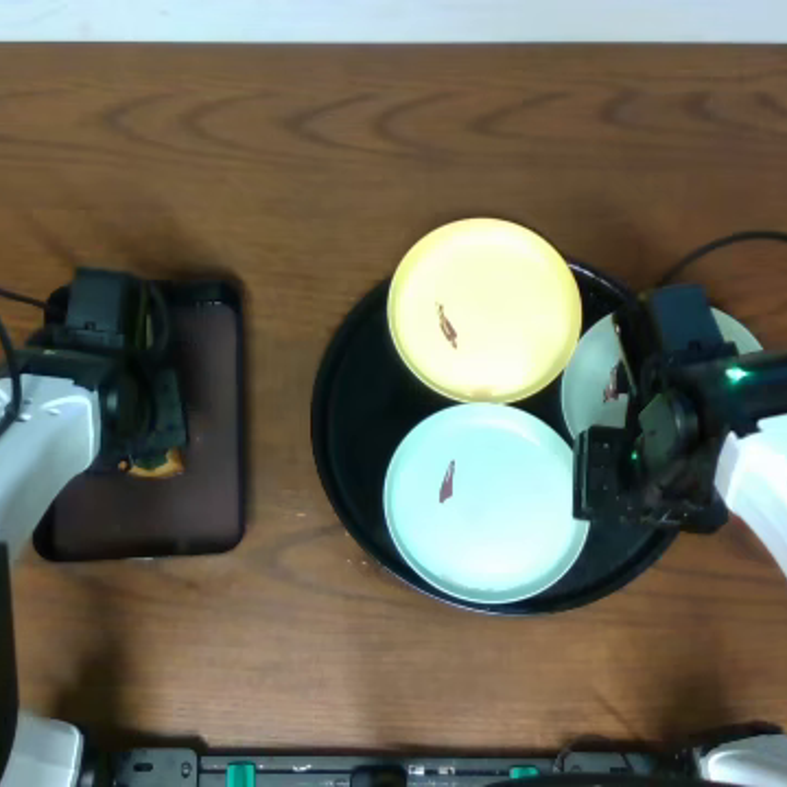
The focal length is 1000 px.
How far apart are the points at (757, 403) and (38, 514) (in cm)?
40.4
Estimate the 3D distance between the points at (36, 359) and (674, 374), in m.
0.400
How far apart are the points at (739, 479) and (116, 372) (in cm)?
39.0
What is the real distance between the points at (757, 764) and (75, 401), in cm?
47.9
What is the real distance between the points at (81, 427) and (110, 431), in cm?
5.7
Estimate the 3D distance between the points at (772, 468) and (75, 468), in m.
0.397
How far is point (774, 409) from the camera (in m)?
0.541
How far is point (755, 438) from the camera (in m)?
0.530
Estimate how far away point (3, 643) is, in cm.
47.3
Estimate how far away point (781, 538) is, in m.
0.516
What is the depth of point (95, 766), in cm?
70.3
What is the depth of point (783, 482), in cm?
51.1
